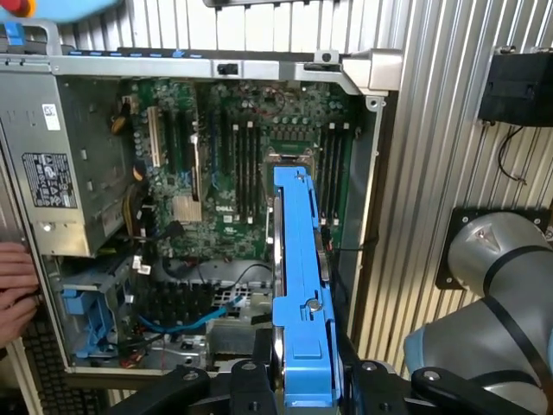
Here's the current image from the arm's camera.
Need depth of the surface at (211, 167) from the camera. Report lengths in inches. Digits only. 19.7
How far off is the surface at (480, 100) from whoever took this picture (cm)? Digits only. 49.3
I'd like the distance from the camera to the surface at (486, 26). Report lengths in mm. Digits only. 457
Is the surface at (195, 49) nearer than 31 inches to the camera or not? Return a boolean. True
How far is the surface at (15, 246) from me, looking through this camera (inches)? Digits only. 22.5
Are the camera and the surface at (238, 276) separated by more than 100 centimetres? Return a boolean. False
